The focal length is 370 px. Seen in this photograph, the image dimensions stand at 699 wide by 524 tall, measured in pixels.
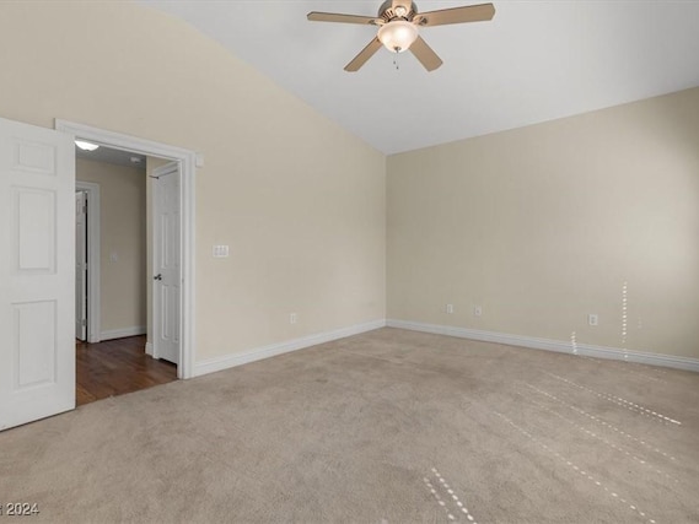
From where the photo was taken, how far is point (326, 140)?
506 cm

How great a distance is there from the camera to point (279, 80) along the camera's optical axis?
14.0 ft

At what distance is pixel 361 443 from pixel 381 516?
2.13 ft

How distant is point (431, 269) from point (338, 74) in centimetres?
296

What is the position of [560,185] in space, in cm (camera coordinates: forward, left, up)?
(437, -255, 92)

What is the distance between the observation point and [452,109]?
14.7 feet

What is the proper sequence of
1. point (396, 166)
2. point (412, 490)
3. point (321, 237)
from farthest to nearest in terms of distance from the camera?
1. point (396, 166)
2. point (321, 237)
3. point (412, 490)

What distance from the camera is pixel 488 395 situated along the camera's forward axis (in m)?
3.05

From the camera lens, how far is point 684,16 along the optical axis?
8.95 feet

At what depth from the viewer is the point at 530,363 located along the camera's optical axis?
12.9ft

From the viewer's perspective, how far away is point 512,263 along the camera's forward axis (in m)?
4.77

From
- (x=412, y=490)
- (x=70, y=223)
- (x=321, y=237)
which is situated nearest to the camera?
(x=412, y=490)

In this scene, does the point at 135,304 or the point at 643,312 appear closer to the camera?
the point at 643,312

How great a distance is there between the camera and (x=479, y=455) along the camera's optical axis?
2.13 metres

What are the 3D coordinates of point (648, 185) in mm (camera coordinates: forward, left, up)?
(3808, -3161, 807)

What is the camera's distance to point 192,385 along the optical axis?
3391mm

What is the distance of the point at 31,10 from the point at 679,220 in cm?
583

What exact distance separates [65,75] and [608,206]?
522cm

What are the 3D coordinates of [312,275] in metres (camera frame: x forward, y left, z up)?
(4.90, 0.48, -0.18)

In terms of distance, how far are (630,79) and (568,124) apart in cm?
82

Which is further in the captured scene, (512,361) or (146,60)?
(512,361)

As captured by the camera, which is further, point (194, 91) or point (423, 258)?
point (423, 258)

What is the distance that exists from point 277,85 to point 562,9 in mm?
2919
